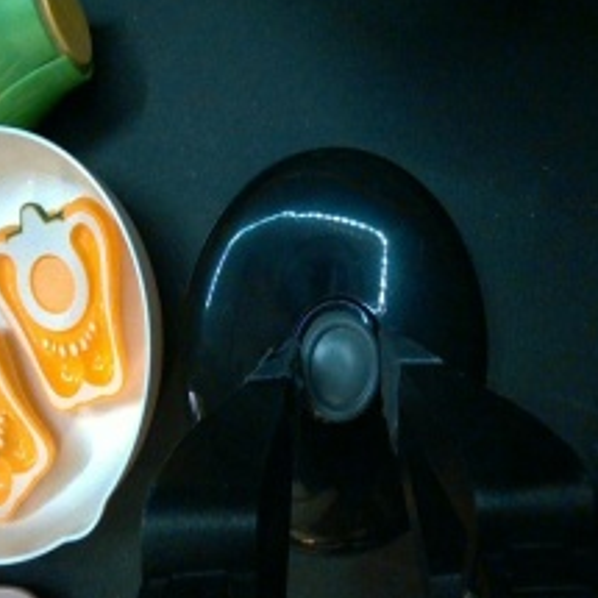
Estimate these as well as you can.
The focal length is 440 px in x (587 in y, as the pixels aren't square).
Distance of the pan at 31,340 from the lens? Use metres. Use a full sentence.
Along the camera's viewing axis, the pan at 31,340 is 0.170 m out.
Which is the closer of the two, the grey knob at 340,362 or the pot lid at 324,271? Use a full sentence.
Of the two, the grey knob at 340,362 and the pot lid at 324,271, the one nearest the camera is the grey knob.
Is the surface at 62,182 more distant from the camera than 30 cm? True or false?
false
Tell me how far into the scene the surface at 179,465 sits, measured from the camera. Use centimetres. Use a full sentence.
From the lens, the surface at 179,465 is about 7.9 cm away.
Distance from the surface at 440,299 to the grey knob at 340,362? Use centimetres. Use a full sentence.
The estimated distance from the surface at 440,299 to the grey knob at 340,362 is 4.8 cm.
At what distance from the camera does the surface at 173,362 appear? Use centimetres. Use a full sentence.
Along the camera's viewing axis, the surface at 173,362 is 18.8 cm out.
